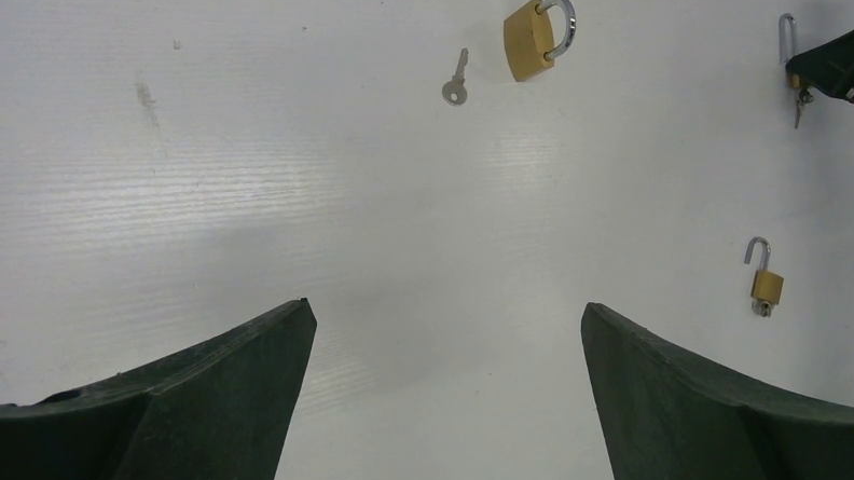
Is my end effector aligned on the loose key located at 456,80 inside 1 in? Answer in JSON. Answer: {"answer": false}
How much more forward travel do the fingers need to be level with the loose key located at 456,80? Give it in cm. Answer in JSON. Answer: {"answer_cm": 24.1}
